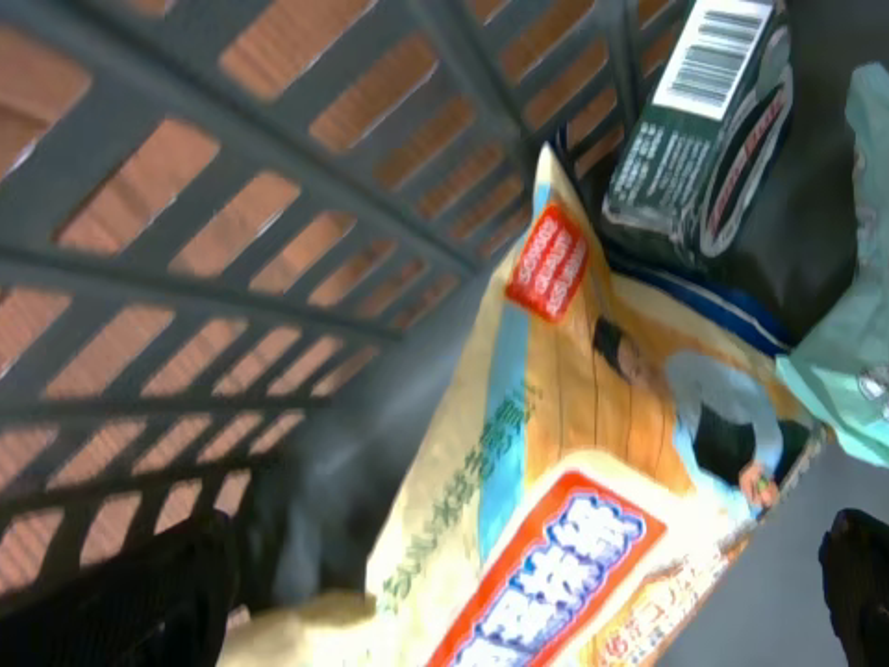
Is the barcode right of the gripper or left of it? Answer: Going by the photo, right.
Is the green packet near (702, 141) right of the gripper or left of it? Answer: Going by the photo, right.
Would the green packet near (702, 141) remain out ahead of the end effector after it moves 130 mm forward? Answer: nope
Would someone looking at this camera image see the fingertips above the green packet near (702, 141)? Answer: Nope.
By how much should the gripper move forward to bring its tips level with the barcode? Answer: Roughly 96 mm.
